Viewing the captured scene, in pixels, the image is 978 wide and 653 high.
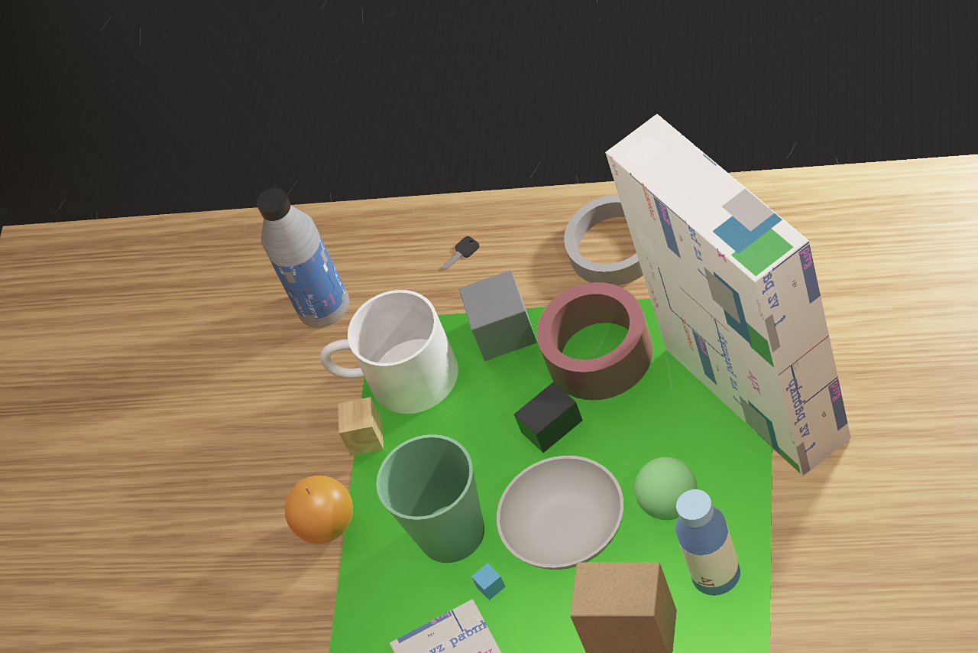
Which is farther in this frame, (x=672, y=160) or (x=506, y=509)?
(x=506, y=509)

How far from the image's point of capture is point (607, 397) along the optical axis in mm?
2284

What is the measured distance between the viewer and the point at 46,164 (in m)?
3.98

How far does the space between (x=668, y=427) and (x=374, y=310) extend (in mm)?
307

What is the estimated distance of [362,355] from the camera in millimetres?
2331

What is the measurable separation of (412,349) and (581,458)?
0.798ft

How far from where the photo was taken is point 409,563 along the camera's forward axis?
87.84 inches

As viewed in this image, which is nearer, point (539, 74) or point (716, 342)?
point (716, 342)

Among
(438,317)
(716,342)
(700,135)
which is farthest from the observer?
(700,135)

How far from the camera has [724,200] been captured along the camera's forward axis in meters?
2.00

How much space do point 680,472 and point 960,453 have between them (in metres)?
0.25

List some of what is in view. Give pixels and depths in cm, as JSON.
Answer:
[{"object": "mug", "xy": [398, 352], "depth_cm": 237.1}, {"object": "box", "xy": [623, 608], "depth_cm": 205.0}]

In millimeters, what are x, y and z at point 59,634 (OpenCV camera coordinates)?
(-404, 290, 2278)

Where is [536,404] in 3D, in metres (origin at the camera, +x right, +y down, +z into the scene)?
(0.045, 0.073, 2.260)

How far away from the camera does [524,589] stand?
218.5cm

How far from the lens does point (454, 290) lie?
240.6 cm

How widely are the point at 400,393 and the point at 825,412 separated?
0.41 m

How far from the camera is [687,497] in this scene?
6.761 feet
